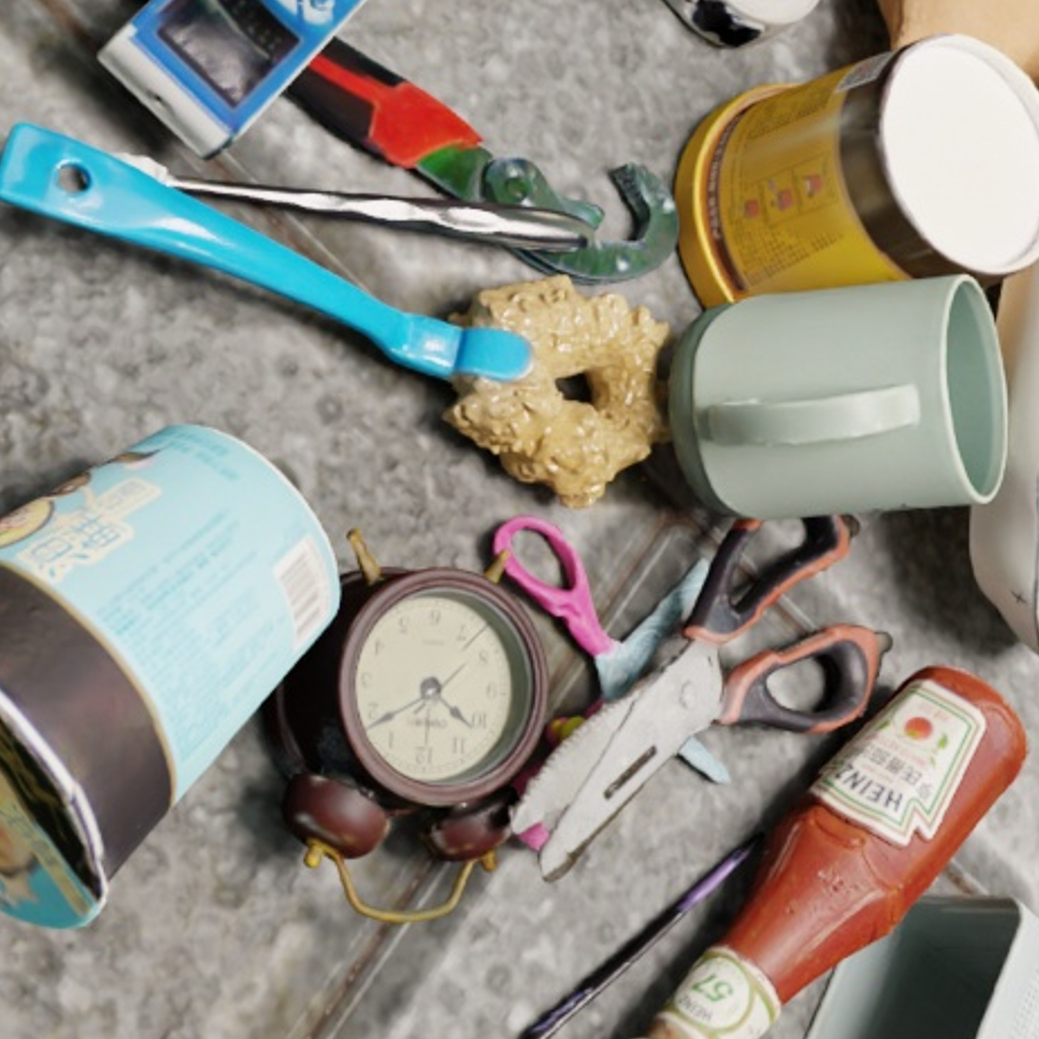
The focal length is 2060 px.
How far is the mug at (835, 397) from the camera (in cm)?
73.0
